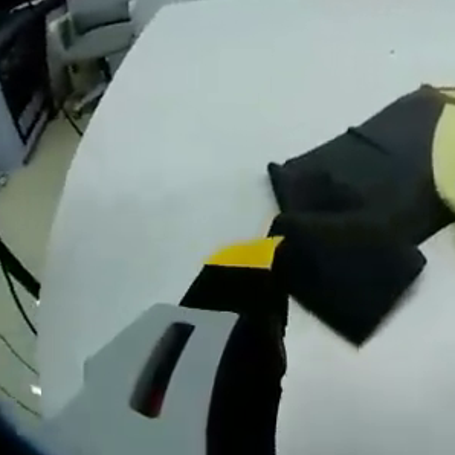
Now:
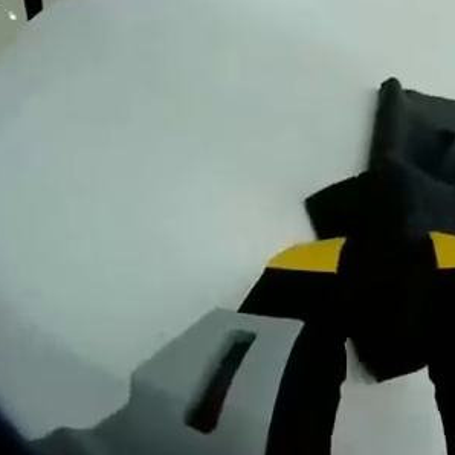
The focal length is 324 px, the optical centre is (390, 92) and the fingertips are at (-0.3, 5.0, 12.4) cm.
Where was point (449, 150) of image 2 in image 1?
[332, 185]
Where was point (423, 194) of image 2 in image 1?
[320, 241]
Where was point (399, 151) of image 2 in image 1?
[292, 212]
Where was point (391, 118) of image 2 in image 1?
[280, 192]
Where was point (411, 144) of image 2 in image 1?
[300, 200]
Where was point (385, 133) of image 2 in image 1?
[282, 204]
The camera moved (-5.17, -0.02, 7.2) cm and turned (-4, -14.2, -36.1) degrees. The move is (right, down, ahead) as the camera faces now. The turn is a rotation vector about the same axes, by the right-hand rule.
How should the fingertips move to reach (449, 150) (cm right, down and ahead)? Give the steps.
Match in image 1: (332, 185)
Lens distortion: too large to triangulate
Depth by eye ≈ 19.4 cm
Right of the camera = (x − centre x) × depth / focal length = (449 − 390) × 19.4 / 324 = 3.5 cm
Down from the camera = (y − centre y) × depth / focal length = (150 − 92) × 19.4 / 324 = 3.5 cm
Offset = (right, down, depth) − fingertips = (3.5, 3.5, 19.4) − (-0.3, 5.0, 12.4) = (3.8, -1.5, 7.0) cm
Is that point where the fingertips would close? no
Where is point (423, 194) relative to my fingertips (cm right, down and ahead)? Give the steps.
Match in image 1: (320, 241)
Lens distortion: too large to triangulate
Depth by eye ≈ 14.4 cm
Right of the camera ≈ 1.6 cm
Down from the camera ≈ 4.7 cm
Offset = (right, down, depth) − fingertips = (1.6, 4.7, 14.4) − (-0.3, 5.0, 12.4) = (1.9, -0.3, 2.0) cm
Is that point where the fingertips would close? no
